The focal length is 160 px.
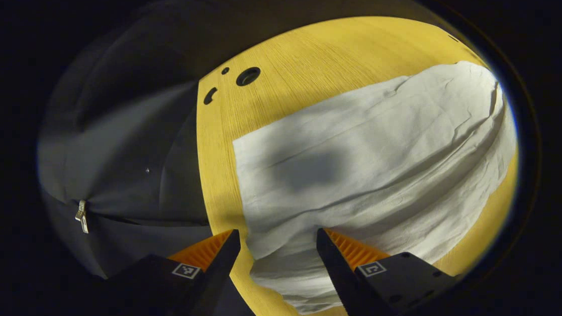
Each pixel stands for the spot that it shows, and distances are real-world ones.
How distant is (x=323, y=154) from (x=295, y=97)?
101 mm

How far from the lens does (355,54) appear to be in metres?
0.185

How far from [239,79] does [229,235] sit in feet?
0.955

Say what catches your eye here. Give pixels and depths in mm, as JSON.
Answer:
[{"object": "trousers", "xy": [357, 148], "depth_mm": 158}]

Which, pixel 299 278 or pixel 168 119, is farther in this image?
pixel 168 119

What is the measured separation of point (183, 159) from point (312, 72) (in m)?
0.440

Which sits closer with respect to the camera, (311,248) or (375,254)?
(375,254)

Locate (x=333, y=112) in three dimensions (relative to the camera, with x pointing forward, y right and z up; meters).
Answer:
(0.179, 0.062, 0.062)

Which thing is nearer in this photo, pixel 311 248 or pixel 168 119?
pixel 311 248

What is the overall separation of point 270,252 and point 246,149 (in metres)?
0.155

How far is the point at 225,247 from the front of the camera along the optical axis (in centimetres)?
10.3

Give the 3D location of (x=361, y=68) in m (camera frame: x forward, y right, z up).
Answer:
(0.177, 0.116, 0.146)

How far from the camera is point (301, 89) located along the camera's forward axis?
20.7 centimetres

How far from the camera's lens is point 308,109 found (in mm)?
193

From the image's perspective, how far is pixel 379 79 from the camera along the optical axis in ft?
0.533

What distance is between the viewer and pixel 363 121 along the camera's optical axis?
0.528 ft

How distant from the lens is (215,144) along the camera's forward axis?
9.69 inches

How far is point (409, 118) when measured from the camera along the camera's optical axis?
137 millimetres
